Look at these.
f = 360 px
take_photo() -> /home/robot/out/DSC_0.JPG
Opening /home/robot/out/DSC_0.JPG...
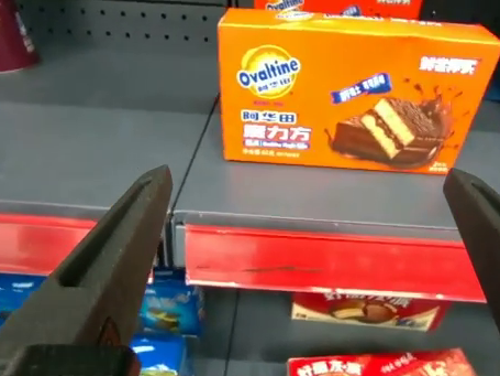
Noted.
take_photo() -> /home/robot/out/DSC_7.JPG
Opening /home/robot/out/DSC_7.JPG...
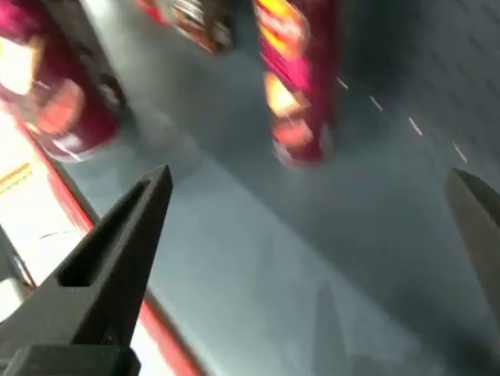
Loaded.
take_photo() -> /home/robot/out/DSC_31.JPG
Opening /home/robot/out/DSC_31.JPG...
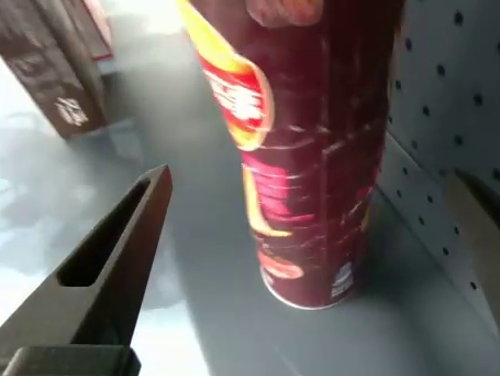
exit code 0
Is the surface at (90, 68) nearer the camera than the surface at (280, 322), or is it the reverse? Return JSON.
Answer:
{"answer": "surface at (280, 322)"}
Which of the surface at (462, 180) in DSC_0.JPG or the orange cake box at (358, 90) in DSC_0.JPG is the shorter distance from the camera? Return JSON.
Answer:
{"answer": "surface at (462, 180) in DSC_0.JPG"}
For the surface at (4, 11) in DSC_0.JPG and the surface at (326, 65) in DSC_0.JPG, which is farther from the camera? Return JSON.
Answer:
{"answer": "surface at (4, 11) in DSC_0.JPG"}
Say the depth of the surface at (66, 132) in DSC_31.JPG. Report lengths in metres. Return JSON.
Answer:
{"answer_m": 0.341}
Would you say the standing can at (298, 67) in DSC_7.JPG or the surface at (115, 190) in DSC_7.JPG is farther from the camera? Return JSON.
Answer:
{"answer": "surface at (115, 190) in DSC_7.JPG"}
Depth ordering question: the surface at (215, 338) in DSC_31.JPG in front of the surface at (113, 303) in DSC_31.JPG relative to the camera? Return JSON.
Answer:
{"answer": false}
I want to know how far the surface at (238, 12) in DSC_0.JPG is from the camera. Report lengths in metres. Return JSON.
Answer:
{"answer_m": 0.230}
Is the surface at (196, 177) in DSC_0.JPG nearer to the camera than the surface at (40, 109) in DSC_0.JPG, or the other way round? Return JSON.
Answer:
{"answer": "surface at (196, 177) in DSC_0.JPG"}
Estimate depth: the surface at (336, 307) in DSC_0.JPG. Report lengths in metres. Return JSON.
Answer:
{"answer_m": 0.625}
